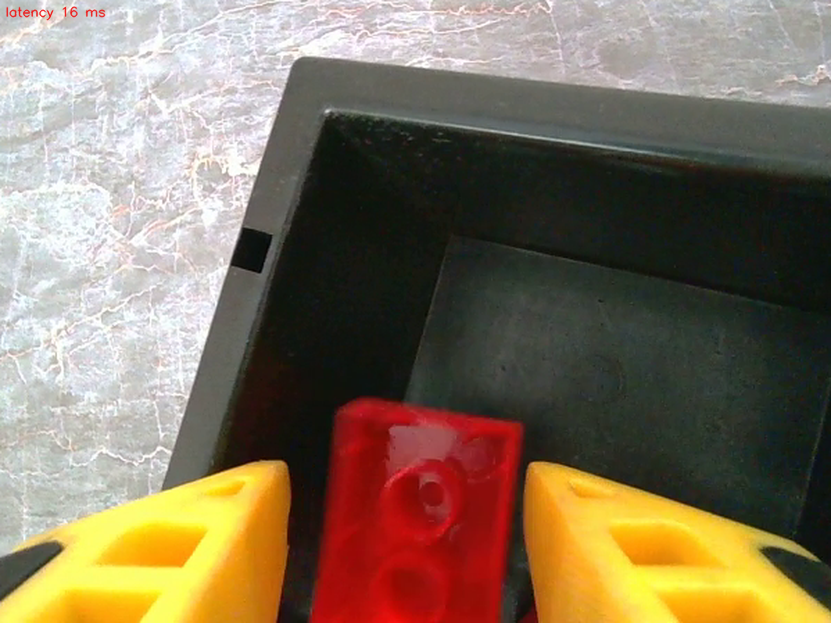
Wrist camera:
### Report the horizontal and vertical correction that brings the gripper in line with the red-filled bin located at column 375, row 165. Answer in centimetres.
Translate 0.7cm left and 4.7cm up.

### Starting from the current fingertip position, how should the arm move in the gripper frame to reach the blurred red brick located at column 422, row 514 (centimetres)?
Head 0.3cm right, 1.0cm down and 0.3cm forward.

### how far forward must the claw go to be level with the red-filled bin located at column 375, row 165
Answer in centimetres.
Looks like 3.9cm.

